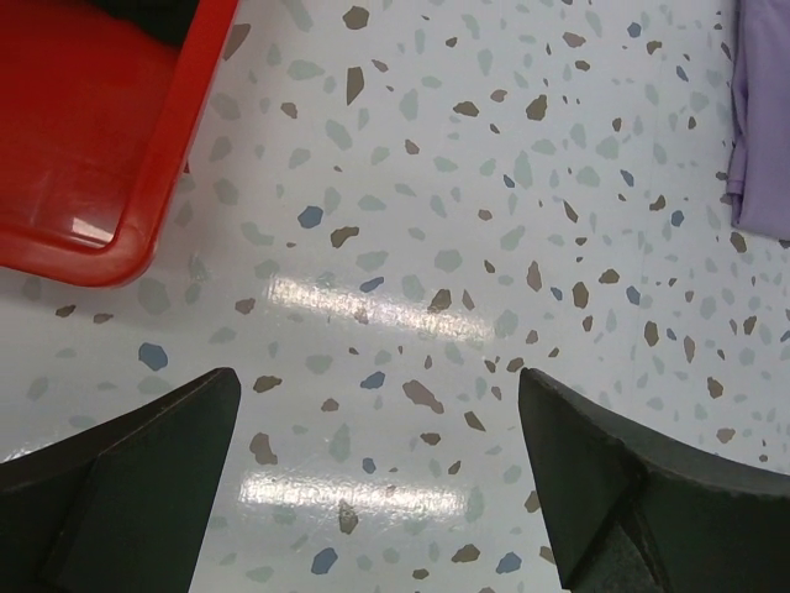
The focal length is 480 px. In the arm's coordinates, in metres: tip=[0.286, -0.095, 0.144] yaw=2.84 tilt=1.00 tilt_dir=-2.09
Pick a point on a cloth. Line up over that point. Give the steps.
Cloth: at (758, 184)
Going straight down, the gripper lands at: (309, 370)
Error right in the image ≈ 0.359 m
Error up in the image ≈ 0.151 m
Image right, in the arm's axes = (cos(yaw), sin(yaw)) = (cos(2.84), sin(2.84)) = (-0.955, 0.297)
Image up, in the arm's axes = (-sin(yaw), cos(yaw)) = (-0.297, -0.955)
Move = error right * image right + error up * image up = 0.359 * (-0.955, 0.297) + 0.151 * (-0.297, -0.955) = (-0.388, -0.038) m
Goal = tip + move = (0.286, -0.095) + (-0.388, -0.038) = (-0.102, -0.133) m
Distance to move = sqrt((-0.388)^2 + (-0.038)^2) = 0.390 m
Already lined up (within 0.02 m)? 0.390 >= 0.02, so no
